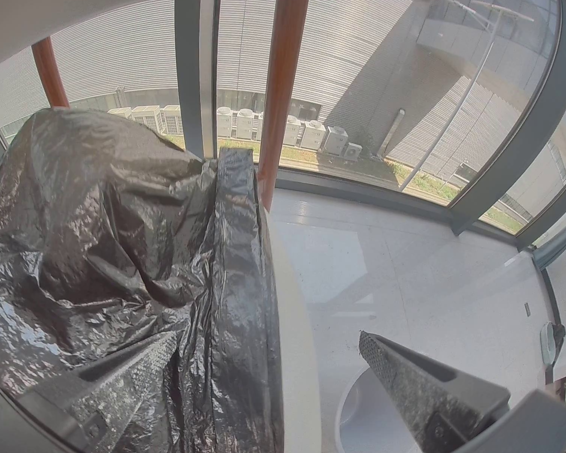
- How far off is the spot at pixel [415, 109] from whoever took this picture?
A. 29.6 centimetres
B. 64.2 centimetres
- B. 64.2 centimetres
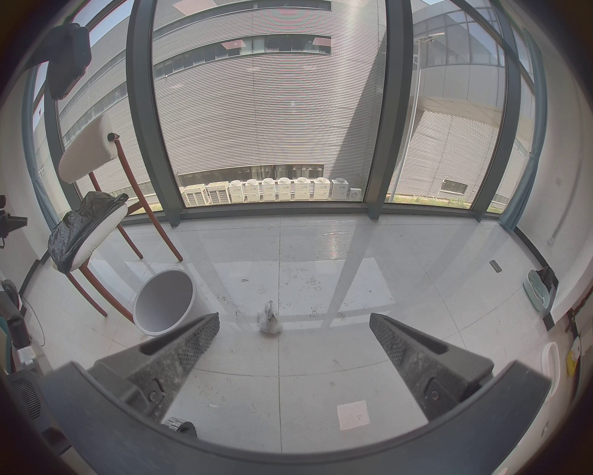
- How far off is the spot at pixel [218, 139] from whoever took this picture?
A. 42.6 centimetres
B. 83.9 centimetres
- B. 83.9 centimetres
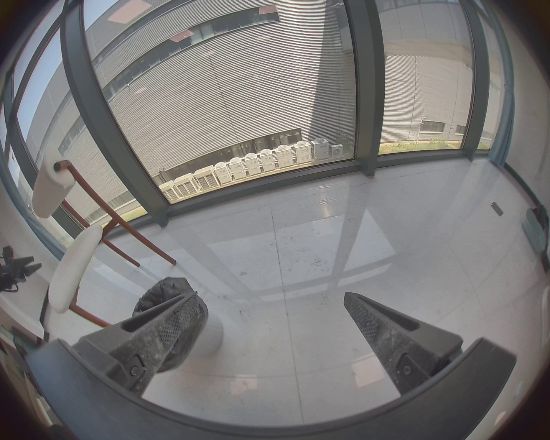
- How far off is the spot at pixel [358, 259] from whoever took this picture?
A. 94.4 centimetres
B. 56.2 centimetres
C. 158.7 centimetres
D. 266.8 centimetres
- B. 56.2 centimetres
